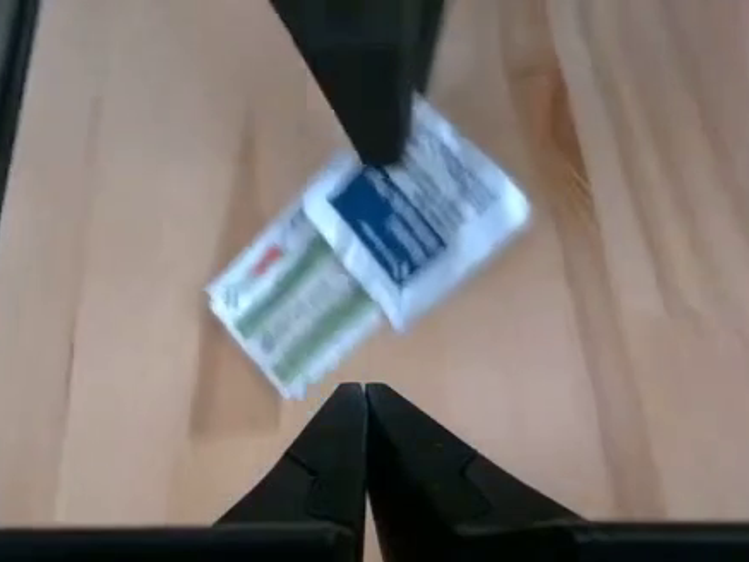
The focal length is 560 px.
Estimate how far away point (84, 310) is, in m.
0.207
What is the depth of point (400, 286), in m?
0.160
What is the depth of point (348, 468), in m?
0.069
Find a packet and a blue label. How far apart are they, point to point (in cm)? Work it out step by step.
Packet: at (415, 220), depth ≈ 16.3 cm
Blue label: at (377, 208), depth ≈ 16.9 cm
Difference across the image ≈ 1.1 cm
Depth difference = 16.9 - 16.3 = 0.6 cm
Straight-line distance = sqrt(difference across the image^2 + depth difference^2) = sqrt(1.1^2 + 0.6^2) = 1.3 cm
